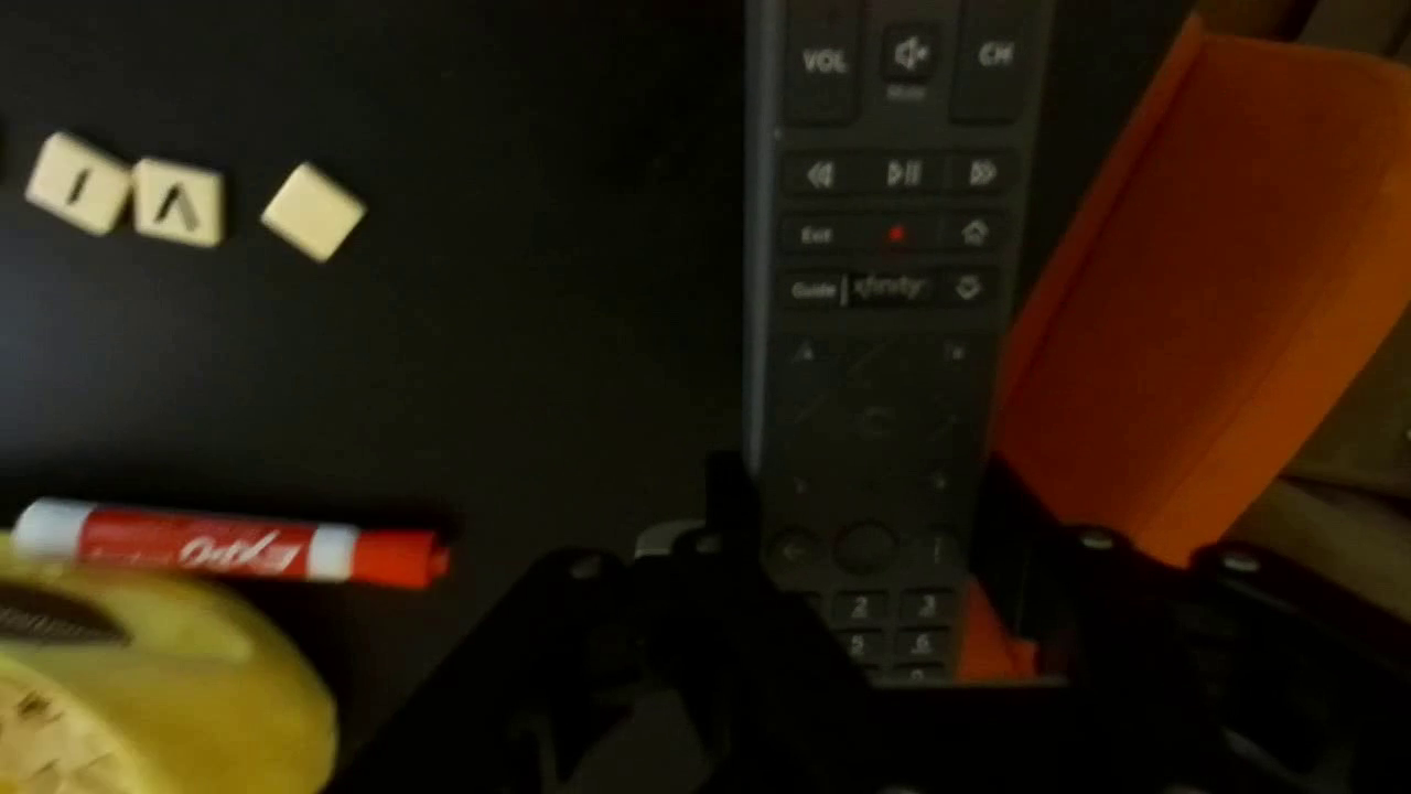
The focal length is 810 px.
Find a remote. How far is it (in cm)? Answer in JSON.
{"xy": [886, 343], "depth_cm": 14.4}
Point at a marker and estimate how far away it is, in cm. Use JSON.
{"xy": [265, 553], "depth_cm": 25.7}
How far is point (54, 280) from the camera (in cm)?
22.3
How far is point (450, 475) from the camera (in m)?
0.270
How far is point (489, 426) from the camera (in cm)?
26.2
